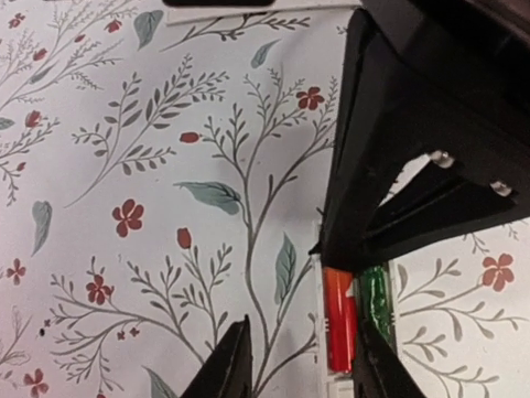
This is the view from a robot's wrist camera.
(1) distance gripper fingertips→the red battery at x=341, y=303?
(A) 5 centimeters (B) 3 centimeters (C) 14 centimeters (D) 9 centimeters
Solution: (B)
